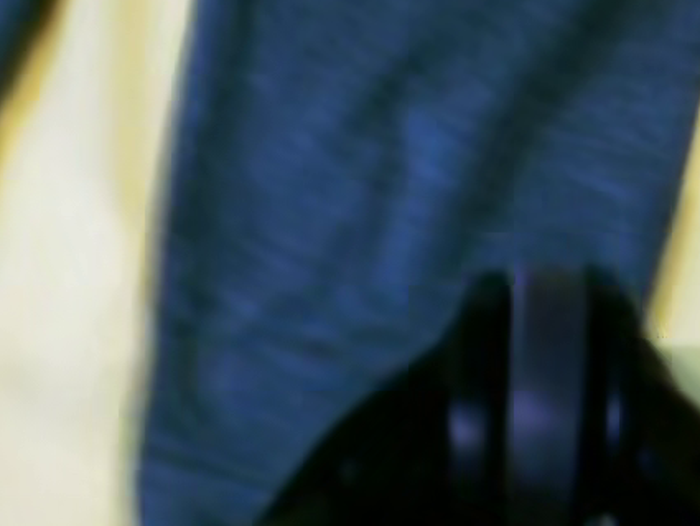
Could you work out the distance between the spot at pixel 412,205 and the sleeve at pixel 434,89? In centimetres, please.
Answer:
Approximately 2.2 centimetres.
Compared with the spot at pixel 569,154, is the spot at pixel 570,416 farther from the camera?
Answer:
no
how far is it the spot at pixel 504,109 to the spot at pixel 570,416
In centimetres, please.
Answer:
~8.9 centimetres
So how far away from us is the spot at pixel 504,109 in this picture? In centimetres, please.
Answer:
About 16.5 centimetres.
